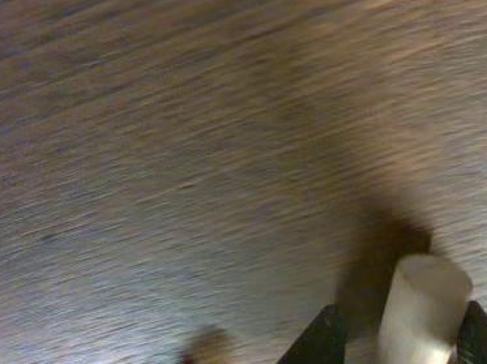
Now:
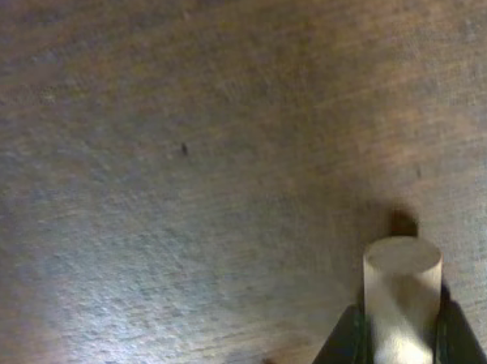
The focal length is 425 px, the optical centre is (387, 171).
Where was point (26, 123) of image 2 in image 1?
out of view
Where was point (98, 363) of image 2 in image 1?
out of view
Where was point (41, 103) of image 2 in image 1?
out of view
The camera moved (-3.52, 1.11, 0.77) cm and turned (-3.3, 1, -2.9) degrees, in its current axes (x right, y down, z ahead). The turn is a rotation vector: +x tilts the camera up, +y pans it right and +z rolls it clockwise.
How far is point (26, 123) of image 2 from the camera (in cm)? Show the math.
Same point in image 1: out of view, so can't triangulate
Depth by eye ≈ 8.3 cm
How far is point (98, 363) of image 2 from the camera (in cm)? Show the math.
Same point in image 1: out of view, so can't triangulate
Depth by eye ≈ 10.1 cm
